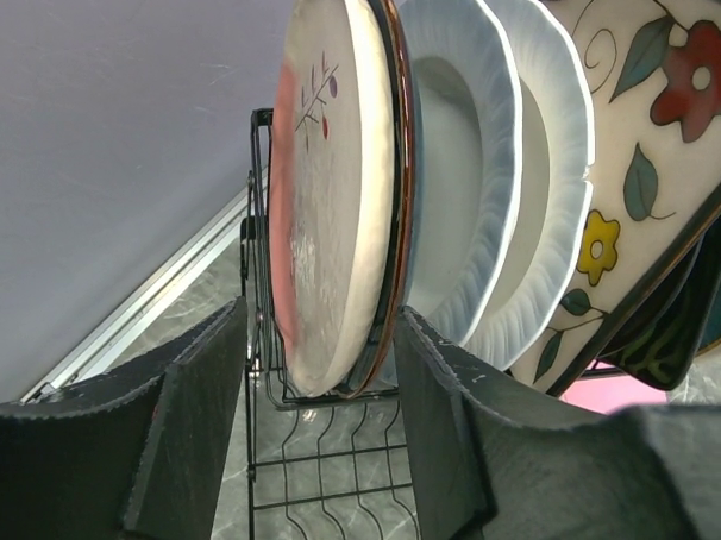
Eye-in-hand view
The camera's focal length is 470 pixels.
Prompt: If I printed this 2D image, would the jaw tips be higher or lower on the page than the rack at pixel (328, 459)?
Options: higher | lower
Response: higher

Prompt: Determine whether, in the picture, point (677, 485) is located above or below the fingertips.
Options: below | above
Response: below

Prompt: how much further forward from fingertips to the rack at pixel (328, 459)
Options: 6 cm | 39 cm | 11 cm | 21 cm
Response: 6 cm

